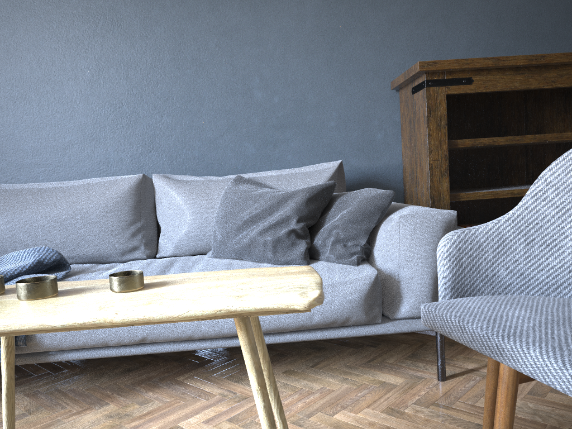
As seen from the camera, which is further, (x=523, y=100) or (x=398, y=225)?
(x=523, y=100)

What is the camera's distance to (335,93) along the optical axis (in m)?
2.49

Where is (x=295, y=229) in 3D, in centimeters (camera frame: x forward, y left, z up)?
(181, -3, -3)

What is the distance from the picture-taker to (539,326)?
98cm

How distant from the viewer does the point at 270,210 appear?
72.9 inches

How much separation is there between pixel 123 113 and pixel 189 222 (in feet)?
2.44

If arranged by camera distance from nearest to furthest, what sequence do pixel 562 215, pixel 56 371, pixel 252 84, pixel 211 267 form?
pixel 562 215
pixel 211 267
pixel 56 371
pixel 252 84

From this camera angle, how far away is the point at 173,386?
5.98 feet

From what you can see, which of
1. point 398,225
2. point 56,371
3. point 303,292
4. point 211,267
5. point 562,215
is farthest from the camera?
point 56,371

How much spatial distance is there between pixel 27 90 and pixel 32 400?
1.48 meters

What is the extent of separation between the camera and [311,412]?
1.55m

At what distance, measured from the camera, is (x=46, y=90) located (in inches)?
95.5

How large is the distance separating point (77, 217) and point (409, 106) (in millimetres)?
1573

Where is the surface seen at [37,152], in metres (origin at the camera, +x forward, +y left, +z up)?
(2.45, 1.23, 0.35)

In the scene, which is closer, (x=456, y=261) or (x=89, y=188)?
(x=456, y=261)

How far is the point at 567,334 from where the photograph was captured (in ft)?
3.01

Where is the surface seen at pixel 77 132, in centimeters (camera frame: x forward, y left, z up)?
(245, 103, 45)

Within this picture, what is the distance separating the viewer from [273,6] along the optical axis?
2.43 m

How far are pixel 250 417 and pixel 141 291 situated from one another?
795 millimetres

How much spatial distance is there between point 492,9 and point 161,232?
196 cm

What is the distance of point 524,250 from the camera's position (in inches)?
48.7

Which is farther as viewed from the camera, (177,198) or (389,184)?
(389,184)

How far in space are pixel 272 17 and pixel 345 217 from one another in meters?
1.22
